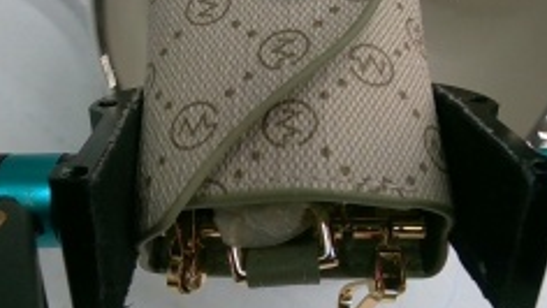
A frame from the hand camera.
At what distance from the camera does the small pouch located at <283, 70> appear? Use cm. The depth is 8.6cm.
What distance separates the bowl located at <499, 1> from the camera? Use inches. I'd say 5.9in.
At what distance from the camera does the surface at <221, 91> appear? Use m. Estimated at 0.087m.
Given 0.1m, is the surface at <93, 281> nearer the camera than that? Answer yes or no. yes
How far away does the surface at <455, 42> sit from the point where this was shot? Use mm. The surface at <455, 42> sits about 169mm away.
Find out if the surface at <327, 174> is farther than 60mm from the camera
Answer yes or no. yes
